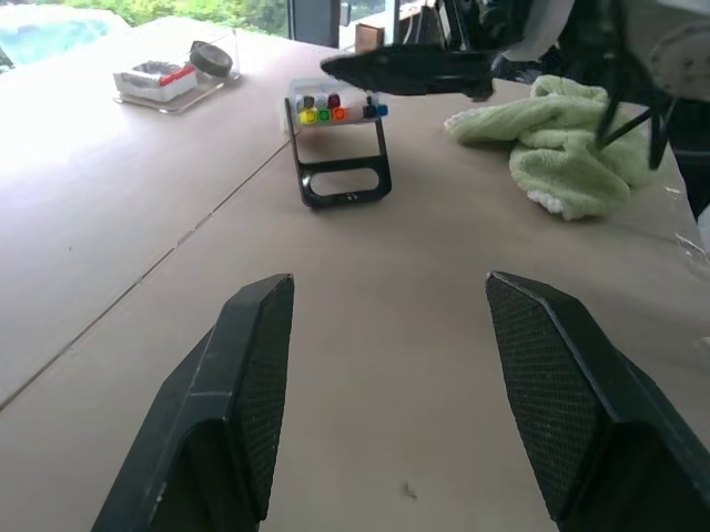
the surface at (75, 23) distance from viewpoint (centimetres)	88
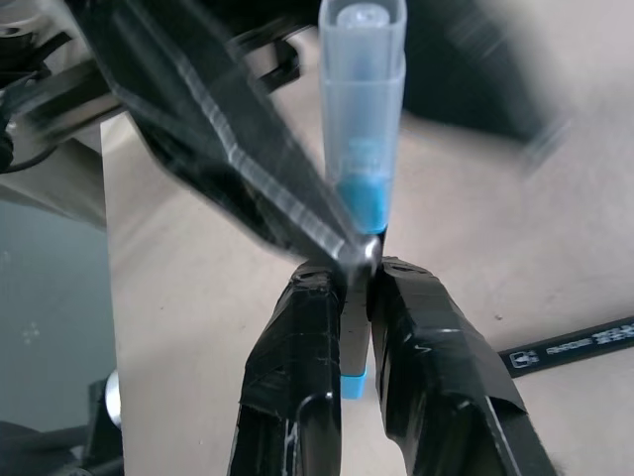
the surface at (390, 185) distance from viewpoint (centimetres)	8
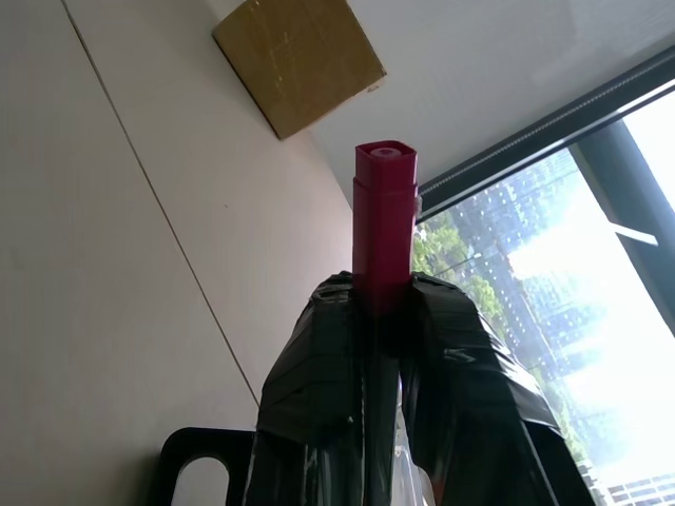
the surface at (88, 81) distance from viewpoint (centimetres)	25
